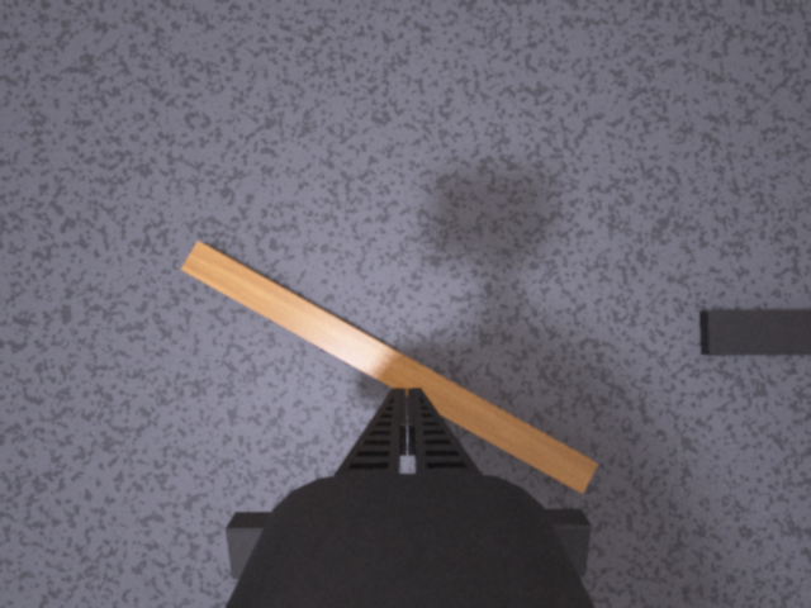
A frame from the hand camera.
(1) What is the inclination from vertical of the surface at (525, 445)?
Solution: 90°.
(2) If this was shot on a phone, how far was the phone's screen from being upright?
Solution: 88°.
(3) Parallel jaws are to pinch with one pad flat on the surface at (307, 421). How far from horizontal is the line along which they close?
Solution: 90°.
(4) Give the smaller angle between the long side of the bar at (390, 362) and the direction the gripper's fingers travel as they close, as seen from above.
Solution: 30°.
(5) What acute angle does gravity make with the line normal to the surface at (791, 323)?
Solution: 0°.
